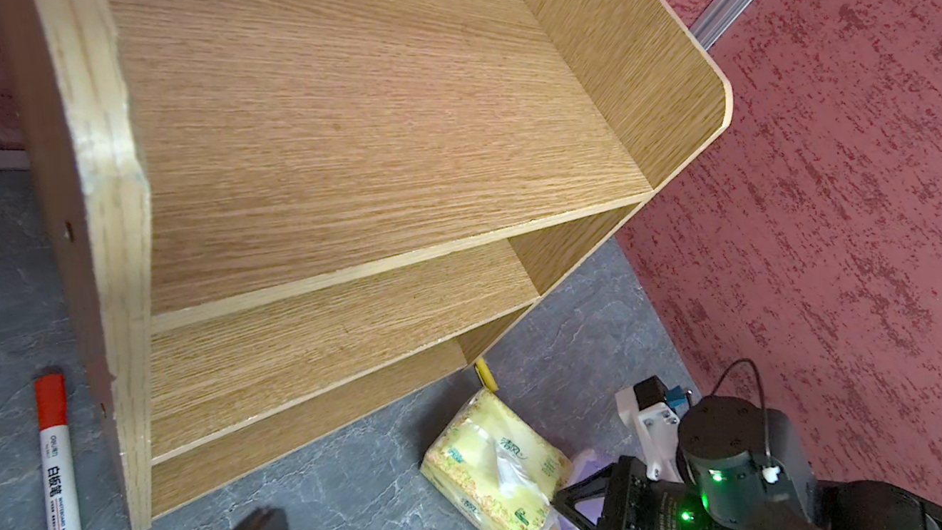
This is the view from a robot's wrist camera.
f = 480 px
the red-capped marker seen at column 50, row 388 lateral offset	349mm to the left.
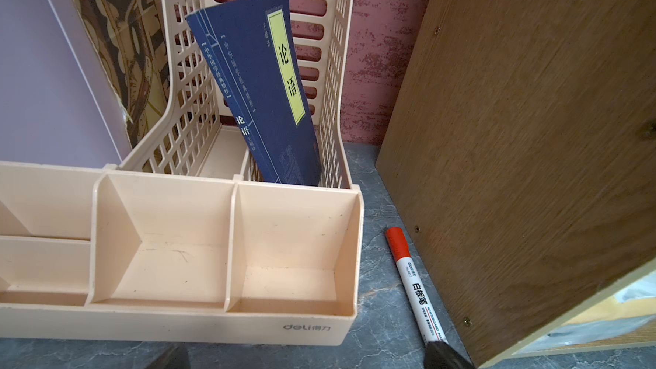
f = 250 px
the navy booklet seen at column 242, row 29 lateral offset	47mm to the left.
